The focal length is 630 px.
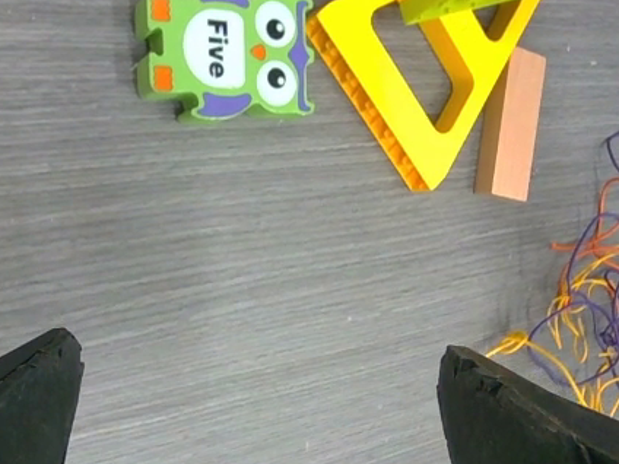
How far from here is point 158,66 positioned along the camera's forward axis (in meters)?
0.233

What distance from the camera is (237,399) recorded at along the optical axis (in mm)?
272

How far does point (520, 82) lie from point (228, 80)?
16.2cm

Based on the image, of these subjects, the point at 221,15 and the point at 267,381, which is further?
the point at 267,381

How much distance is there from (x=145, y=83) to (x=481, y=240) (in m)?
0.192

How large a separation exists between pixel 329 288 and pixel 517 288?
12.2cm

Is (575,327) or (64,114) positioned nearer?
(64,114)

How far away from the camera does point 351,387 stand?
30.2 centimetres

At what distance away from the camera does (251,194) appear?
0.897 feet

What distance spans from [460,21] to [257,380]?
191 mm

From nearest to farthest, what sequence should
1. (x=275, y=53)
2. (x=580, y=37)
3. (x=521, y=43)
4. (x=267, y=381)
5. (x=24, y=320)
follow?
1. (x=24, y=320)
2. (x=275, y=53)
3. (x=267, y=381)
4. (x=521, y=43)
5. (x=580, y=37)

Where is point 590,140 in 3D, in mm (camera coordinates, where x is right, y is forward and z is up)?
(161, 378, 52)

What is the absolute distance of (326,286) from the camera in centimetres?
29.3

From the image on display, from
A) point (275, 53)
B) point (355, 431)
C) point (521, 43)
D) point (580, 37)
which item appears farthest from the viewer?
point (580, 37)

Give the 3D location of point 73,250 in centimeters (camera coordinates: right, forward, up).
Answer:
(-9.1, 23.7, -0.7)

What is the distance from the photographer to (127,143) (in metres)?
0.246

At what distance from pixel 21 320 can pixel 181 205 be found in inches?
3.02

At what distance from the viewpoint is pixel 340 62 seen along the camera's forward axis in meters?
0.285

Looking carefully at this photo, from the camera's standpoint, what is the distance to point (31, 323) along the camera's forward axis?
230 millimetres

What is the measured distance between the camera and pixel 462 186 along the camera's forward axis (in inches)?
13.04

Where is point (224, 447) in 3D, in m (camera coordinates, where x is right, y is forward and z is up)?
(-0.038, 0.270, -0.095)

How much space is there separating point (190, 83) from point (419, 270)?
14.9 centimetres

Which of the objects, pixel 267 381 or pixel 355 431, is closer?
pixel 267 381
